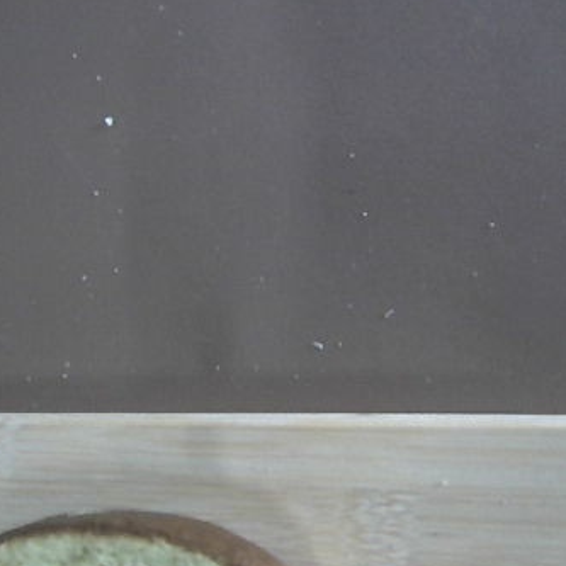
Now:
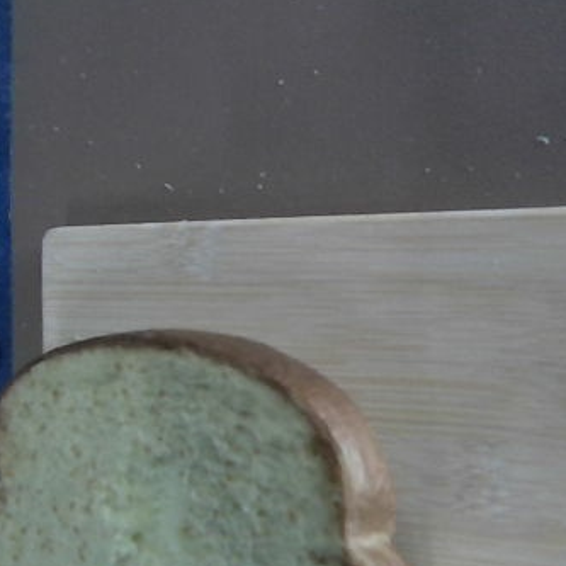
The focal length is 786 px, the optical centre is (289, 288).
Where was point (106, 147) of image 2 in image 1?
out of view
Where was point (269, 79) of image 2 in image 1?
[73, 274]
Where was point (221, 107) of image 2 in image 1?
[28, 298]
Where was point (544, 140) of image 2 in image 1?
[319, 346]
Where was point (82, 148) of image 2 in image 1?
out of view
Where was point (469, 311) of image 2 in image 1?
[248, 513]
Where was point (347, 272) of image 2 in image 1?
[138, 472]
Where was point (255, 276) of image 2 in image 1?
[53, 473]
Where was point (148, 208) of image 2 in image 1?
out of view
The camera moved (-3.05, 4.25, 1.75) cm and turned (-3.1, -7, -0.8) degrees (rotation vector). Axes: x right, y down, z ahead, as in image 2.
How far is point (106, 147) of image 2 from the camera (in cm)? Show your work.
Same point in image 1: out of view, so can't triangulate
Depth ≈ 24.9 cm
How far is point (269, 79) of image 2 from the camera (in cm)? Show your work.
Same point in image 1: (73, 274)
Lens distortion: small
Corrected for the turn = (73, 274) rotated by (3.1, 7, 0.8) degrees = (174, 230)
Shift in y = 230 − 79 = 151 px
Pixels from centre = 230 − 288 = -58 px
Depth = (focal length × move down − pixels from centre × move ahead) / shift = (786 × 4.25 − (-58) × 1.75) / 151 = (3340.5 − (-101.5)) / 151 = 3442 / 151 = 22.8 cm
